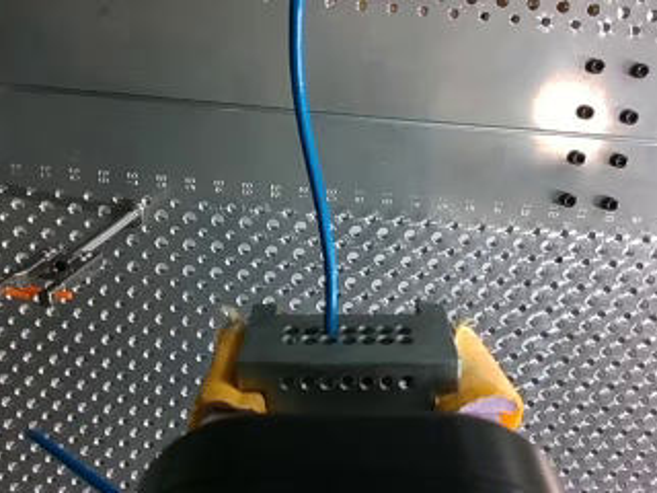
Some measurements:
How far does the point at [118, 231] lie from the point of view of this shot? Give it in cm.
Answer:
40.7 cm
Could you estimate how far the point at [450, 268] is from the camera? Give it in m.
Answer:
0.455 m
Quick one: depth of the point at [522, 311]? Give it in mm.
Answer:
466 mm
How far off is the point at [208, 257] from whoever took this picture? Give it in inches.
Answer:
17.9 in
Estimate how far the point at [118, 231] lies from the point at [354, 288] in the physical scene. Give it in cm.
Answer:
17.0 cm
